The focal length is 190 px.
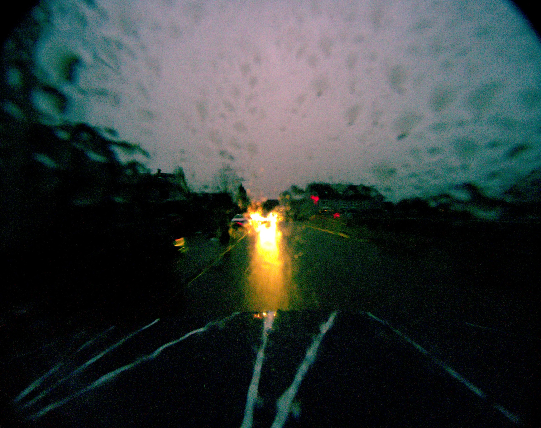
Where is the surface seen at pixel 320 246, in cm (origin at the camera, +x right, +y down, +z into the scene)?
(244, 153, 954)

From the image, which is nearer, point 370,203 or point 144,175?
point 144,175

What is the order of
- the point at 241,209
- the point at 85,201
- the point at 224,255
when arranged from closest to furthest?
the point at 224,255
the point at 85,201
the point at 241,209

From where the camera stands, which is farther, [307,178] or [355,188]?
[355,188]

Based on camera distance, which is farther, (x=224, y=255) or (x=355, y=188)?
(x=355, y=188)

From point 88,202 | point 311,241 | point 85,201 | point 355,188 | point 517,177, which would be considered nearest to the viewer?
point 311,241

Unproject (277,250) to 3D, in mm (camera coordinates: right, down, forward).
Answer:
(288, 1609, 9006)

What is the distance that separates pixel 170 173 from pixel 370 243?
4118 centimetres

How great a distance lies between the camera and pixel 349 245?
9458 millimetres

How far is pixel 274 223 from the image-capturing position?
3090cm

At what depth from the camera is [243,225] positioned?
2112 centimetres

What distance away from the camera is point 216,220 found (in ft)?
65.1

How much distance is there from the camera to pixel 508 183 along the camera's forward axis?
14.9 m

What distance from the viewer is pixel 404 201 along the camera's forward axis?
6965cm

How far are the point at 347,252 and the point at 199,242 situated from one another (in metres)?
8.33

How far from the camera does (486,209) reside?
2386cm

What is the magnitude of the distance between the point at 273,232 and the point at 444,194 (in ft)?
62.9

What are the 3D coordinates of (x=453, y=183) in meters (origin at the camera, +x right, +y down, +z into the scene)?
(18.96, -3.38, 19.81)

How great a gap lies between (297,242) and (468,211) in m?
29.8

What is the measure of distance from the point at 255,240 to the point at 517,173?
19847 mm

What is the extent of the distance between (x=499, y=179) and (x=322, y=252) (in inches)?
698

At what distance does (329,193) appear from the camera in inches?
2185

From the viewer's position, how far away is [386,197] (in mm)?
59980
